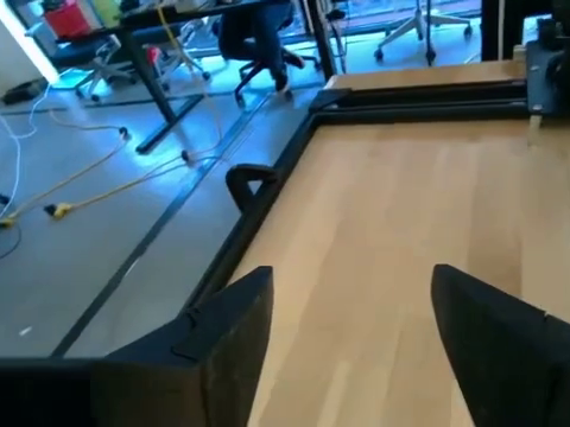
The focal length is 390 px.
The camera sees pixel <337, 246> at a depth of 417 mm.
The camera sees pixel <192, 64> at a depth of 3521 mm.
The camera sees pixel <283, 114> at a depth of 2578 mm.
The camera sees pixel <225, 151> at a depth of 2454 mm.
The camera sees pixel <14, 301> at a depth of 1974 mm.
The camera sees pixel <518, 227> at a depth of 361 mm.
